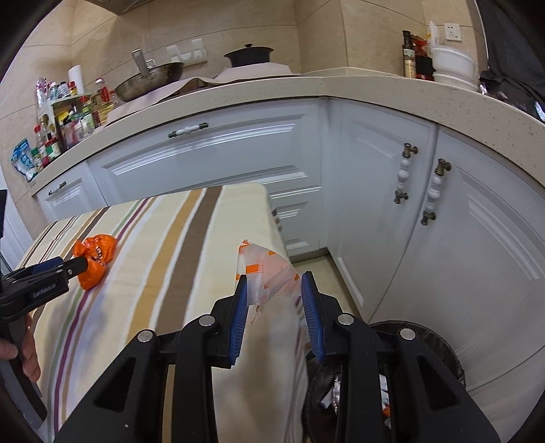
[INFO] the surface at <383, 350> vs the surface at <223, 387> nearer: The surface at <383, 350>
[INFO] the surface at <368, 299> camera range: 58.8 centimetres
[INFO] the surface at <208, 241> range from camera: 23.6 centimetres
